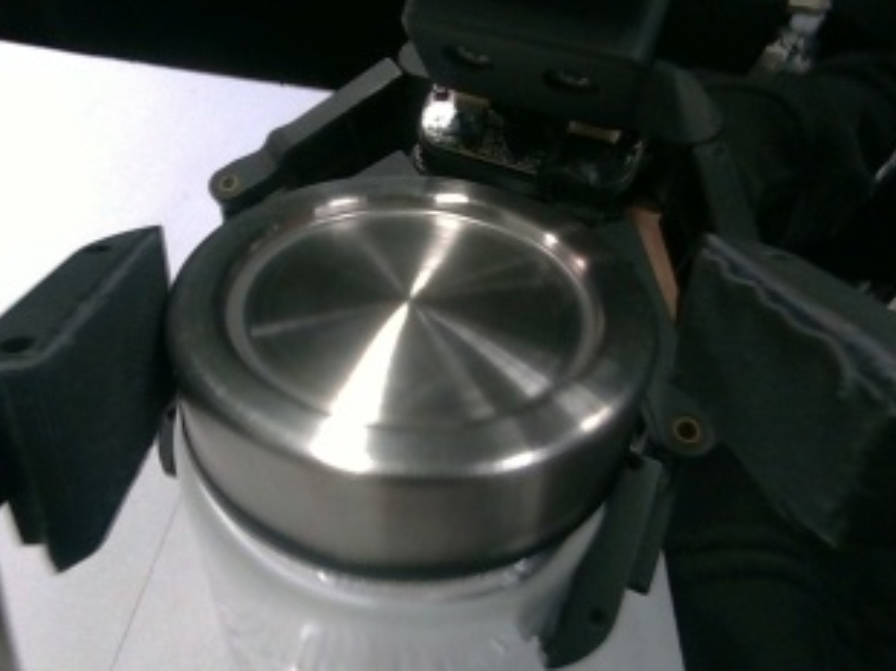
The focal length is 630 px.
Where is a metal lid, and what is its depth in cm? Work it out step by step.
Location: (414, 325)
Opposite edges: (411, 180), (411, 571)
Apparent size = 571 - 180 = 391 px
True size: about 6.1 cm
Depth = focal length * true size / apparent size = 630 * 6.1 / 391 = 9.8 cm
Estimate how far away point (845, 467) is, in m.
0.07
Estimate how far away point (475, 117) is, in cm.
13.4
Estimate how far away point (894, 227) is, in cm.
28.5
